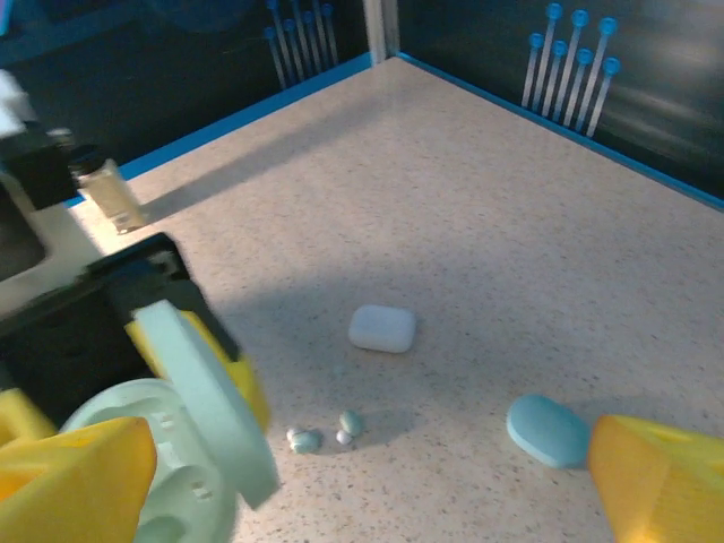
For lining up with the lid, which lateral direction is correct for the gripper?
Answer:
left
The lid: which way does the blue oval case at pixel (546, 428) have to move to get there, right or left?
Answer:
left
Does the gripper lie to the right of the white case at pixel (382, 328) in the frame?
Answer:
no
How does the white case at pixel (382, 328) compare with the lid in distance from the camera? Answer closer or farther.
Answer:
farther
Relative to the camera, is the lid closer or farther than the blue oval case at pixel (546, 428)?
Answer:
closer
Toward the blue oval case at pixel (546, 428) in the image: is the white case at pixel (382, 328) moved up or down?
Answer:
down
